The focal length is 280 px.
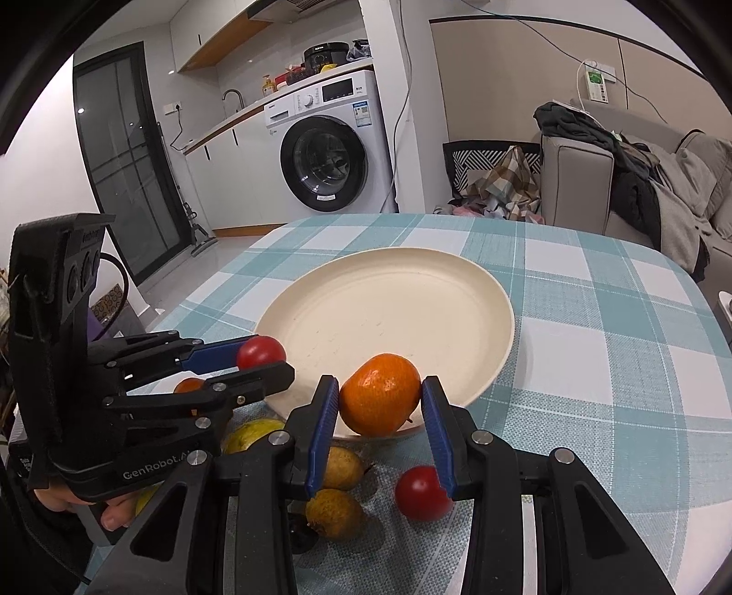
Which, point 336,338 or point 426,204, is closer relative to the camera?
point 336,338

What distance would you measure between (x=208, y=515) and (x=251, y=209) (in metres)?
2.00

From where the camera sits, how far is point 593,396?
14.2cm

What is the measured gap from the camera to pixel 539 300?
0.22 m

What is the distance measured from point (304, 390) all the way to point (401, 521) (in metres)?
0.11

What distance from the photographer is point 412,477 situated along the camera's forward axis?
0.356 feet

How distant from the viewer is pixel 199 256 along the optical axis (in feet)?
6.22

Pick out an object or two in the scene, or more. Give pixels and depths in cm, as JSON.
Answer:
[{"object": "washing machine", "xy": [330, 151], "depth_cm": 133.6}, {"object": "yellow fruit", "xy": [250, 433], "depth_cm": 12.1}, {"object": "orange", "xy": [380, 401], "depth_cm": 10.8}, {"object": "cream plate", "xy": [412, 293], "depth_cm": 25.0}, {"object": "red tomato", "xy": [261, 351], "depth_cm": 15.6}]

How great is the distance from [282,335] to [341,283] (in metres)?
0.08

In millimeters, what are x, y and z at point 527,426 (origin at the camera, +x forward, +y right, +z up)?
(141, 88, -65)

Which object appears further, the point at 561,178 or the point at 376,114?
the point at 376,114

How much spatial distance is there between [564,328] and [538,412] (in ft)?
0.28

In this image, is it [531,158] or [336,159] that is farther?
[336,159]

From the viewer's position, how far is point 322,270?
27.1 centimetres

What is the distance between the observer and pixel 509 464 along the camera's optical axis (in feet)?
0.20

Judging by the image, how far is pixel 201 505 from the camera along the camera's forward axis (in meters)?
0.05

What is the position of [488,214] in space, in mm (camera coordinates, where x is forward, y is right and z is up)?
(1254, 540, 508)

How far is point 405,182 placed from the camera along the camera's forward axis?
1102mm
